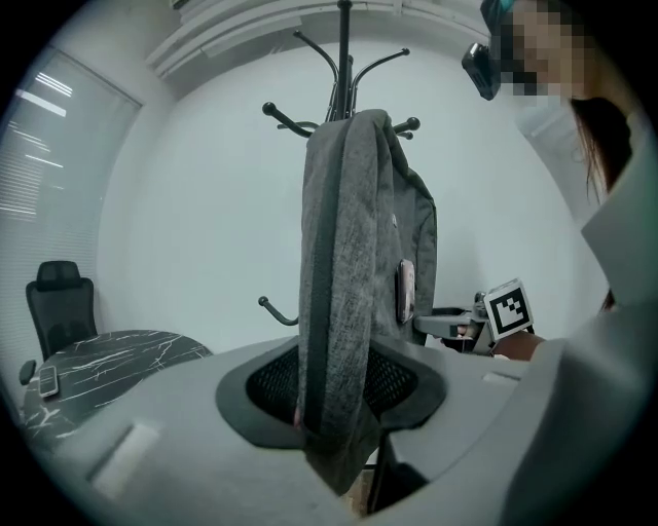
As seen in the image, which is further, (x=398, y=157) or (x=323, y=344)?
(x=398, y=157)

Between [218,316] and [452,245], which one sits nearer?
[452,245]

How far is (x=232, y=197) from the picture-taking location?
0.525 meters

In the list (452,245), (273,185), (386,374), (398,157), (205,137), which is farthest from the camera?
(205,137)

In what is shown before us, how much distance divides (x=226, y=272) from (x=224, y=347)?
0.309 meters

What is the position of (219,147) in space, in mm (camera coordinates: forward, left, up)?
(558, 528, 552)

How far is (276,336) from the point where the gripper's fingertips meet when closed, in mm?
455

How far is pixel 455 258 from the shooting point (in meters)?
0.424

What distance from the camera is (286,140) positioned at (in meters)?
0.504

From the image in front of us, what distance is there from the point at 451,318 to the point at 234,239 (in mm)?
648

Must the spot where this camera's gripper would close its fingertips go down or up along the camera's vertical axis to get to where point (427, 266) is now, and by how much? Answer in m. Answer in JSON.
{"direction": "up", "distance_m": 0.044}

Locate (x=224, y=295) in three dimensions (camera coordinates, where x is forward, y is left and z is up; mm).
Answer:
(514, 391, -130)

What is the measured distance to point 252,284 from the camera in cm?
49.8

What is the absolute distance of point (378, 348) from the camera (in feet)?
0.250

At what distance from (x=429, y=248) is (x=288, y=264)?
38.4 centimetres

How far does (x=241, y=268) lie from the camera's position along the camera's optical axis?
507mm

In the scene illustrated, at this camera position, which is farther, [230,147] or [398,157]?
[230,147]

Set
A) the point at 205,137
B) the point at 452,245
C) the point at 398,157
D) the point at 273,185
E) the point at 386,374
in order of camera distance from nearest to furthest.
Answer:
1. the point at 386,374
2. the point at 398,157
3. the point at 452,245
4. the point at 273,185
5. the point at 205,137

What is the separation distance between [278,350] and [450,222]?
23.10 inches

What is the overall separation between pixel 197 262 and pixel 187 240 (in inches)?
5.16

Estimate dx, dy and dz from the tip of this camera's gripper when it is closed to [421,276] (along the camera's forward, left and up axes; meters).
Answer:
(0.136, -0.153, 0.026)

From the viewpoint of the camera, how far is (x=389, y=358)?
0.067m

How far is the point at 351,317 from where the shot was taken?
0.079m

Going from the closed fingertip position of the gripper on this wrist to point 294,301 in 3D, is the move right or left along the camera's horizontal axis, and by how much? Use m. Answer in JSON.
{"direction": "left", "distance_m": 0.114}

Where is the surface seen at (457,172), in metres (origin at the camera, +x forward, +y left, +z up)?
(0.427, -0.473, 0.329)

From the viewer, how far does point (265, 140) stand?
0.519 meters

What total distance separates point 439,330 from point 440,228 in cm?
35.9
